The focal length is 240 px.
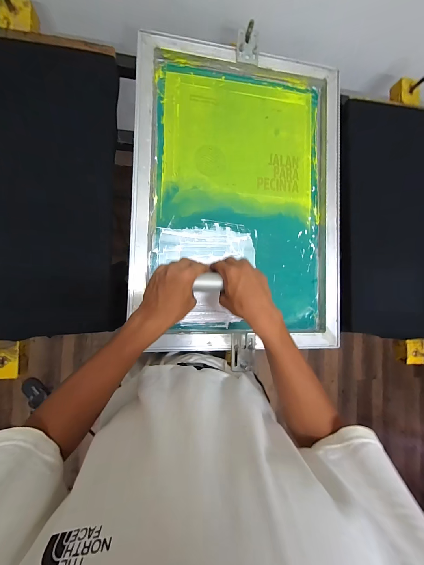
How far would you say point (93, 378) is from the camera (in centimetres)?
30.1

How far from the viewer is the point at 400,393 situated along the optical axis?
161.5cm

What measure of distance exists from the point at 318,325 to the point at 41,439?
1.760 feet

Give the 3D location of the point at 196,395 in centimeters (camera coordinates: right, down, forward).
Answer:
(-2.1, 15.3, 31.9)

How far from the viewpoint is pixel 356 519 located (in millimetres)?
192

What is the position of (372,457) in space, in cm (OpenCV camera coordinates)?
(18.8, 20.5, 27.6)

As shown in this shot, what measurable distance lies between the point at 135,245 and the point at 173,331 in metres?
0.19

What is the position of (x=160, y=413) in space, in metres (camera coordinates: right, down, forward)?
(-0.059, 0.152, 0.275)

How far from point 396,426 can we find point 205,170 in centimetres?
207.9

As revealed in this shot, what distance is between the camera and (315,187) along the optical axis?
1.875 feet

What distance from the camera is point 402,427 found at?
1.62 metres

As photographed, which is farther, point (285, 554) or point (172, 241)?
point (172, 241)

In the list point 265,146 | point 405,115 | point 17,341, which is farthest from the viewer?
point 405,115

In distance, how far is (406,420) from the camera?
1626 mm

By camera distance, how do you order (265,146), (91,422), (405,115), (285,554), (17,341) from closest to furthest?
(285,554), (91,422), (17,341), (265,146), (405,115)

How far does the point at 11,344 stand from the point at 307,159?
0.77 m

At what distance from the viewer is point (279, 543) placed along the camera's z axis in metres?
0.16

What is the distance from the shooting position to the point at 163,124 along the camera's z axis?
20.47 inches

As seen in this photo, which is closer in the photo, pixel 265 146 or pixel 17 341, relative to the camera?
pixel 17 341

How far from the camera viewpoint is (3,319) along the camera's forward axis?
47.4 cm

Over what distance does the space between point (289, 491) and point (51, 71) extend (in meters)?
0.77

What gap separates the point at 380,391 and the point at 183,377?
1777 mm

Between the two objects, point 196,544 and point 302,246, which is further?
point 302,246
